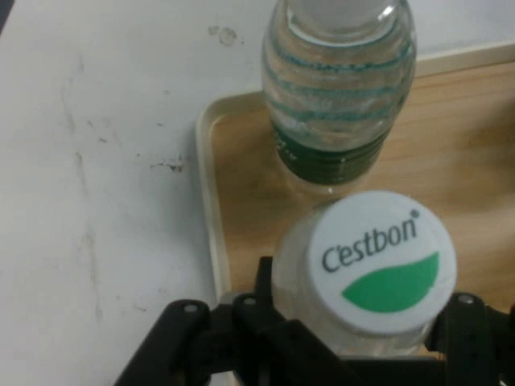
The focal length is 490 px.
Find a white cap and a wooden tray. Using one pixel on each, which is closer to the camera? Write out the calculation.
White cap: at (327, 14), depth: about 14.1 cm
Wooden tray: at (447, 156), depth: about 29.7 cm
Depths: 14.1 < 29.7
Closer to the camera: white cap
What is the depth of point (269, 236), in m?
0.298
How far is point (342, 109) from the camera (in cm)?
17.8
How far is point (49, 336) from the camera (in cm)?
30.0
